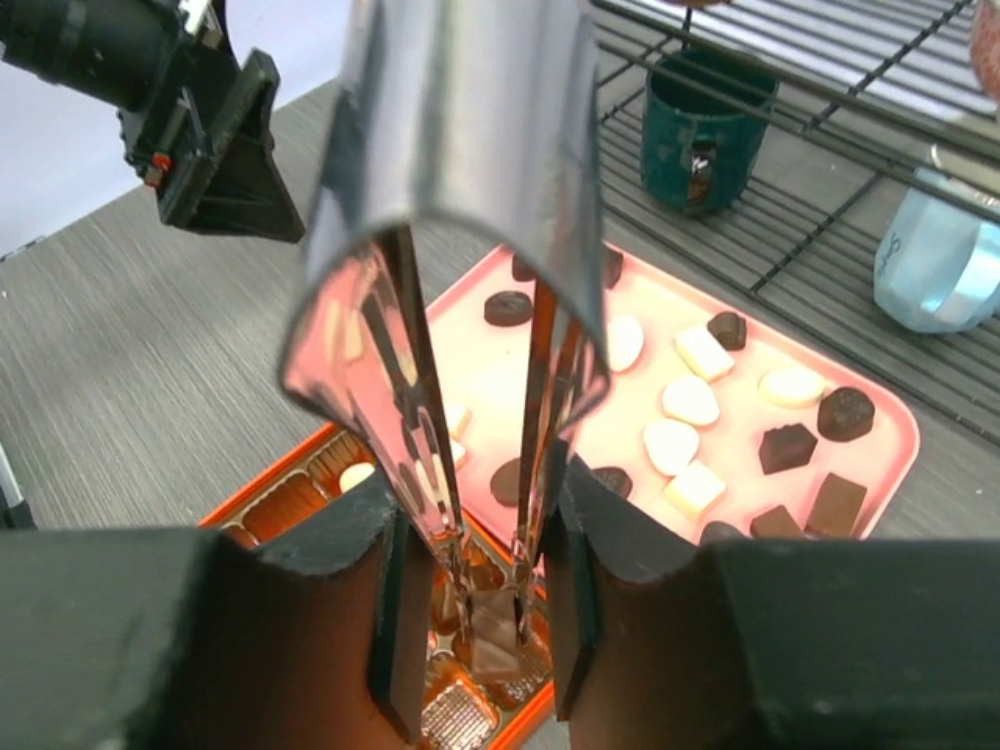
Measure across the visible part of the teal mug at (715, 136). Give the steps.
Actual span ~ 8.3 cm
Opposite edges: (644, 114), (758, 150)
Span in the image = sqrt((758 - 644)**2 + (150 - 114)**2) = 120 px
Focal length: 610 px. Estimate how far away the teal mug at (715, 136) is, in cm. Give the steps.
Distance = focal length * actual span / span in the image = 610 * 8.3 / 120 = 42.2 cm
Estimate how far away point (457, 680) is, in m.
0.316
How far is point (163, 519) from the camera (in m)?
0.390
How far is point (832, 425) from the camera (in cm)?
35.9
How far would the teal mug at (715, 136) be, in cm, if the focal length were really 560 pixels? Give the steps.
Distance = focal length * actual span / span in the image = 560 * 8.3 / 120 = 38.7 cm
